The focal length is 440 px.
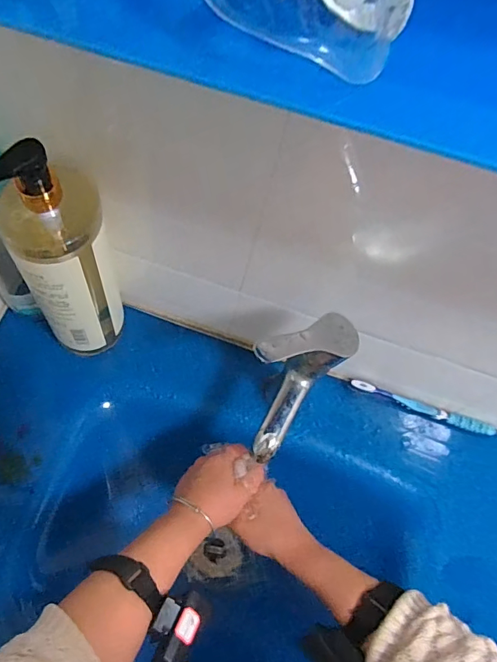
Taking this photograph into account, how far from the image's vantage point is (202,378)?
58.4cm

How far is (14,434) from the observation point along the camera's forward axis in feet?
1.675

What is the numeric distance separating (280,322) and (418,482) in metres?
0.269

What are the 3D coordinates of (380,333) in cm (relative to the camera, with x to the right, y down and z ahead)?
(13.1, 1.6, 51.3)

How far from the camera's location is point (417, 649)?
0.324 m

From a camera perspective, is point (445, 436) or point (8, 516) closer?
point (8, 516)

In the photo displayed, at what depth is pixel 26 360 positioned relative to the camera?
0.551 metres

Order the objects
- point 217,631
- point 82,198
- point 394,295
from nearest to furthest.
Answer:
point 82,198, point 394,295, point 217,631

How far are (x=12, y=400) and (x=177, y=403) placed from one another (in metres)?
0.217

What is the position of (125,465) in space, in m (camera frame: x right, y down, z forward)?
(-0.166, 0.186, 0.555)

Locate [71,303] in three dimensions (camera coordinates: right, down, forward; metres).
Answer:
(-0.183, -0.023, 0.447)

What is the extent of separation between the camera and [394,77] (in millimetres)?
284

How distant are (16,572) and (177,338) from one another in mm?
367

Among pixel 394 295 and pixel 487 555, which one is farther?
pixel 487 555

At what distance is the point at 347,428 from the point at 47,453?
15.28 inches

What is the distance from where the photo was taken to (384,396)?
1.943ft

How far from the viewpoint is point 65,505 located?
1.673 ft

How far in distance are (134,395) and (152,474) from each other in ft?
0.364

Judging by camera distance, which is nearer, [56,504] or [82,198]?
[82,198]

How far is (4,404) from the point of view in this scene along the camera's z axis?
520mm

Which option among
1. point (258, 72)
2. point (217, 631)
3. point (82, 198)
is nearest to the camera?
point (258, 72)

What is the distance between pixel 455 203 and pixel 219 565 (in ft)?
1.659

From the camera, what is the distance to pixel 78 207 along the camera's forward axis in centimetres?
41.8
